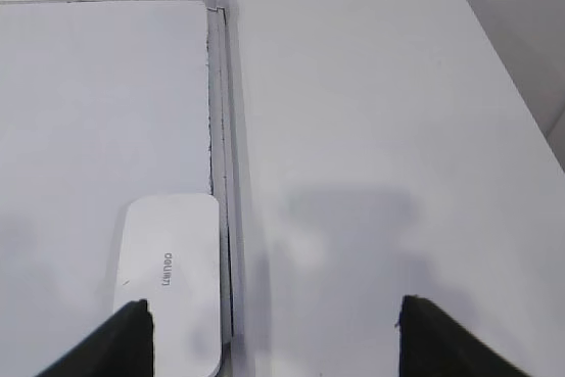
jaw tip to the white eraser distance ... 191 mm
